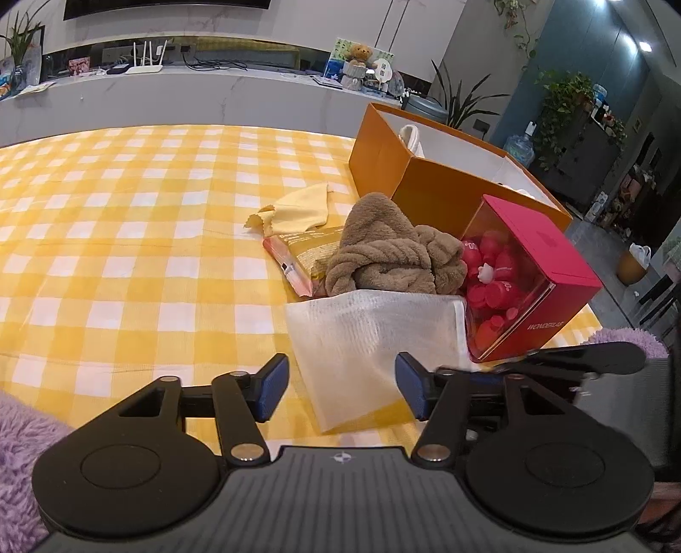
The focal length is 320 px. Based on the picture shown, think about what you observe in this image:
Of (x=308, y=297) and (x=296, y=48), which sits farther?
(x=296, y=48)

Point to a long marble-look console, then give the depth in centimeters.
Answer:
(178, 91), 123.6 centimeters

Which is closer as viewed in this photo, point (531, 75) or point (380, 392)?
point (380, 392)

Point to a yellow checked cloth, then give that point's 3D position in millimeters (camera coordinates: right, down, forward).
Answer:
(127,238), at (-218, -48, 263)

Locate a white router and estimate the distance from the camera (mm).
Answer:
(144, 69), 1110 mm

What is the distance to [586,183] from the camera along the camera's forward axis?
7.903ft

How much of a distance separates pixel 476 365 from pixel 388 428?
0.113 meters

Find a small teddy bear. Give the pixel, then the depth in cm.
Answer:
(361, 54), 149.6 cm

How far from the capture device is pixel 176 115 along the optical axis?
132.6 cm

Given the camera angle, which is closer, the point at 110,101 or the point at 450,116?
the point at 110,101

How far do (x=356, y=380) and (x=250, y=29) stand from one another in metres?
1.910

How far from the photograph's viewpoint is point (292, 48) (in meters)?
1.453

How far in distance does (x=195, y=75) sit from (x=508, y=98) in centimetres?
225.6

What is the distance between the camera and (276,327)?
25.0cm

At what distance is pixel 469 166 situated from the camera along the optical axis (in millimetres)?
519

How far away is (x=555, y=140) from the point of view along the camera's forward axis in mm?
2051

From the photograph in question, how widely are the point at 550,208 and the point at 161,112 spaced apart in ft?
5.741

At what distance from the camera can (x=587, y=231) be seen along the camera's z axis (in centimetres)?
233.8

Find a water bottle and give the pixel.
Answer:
(520, 146)

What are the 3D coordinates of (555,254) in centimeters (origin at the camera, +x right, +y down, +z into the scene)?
(19.2, -2.8, 23.6)

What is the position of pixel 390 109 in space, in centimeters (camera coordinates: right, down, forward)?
(7.5, -27.5, 43.3)

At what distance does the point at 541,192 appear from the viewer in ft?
1.421
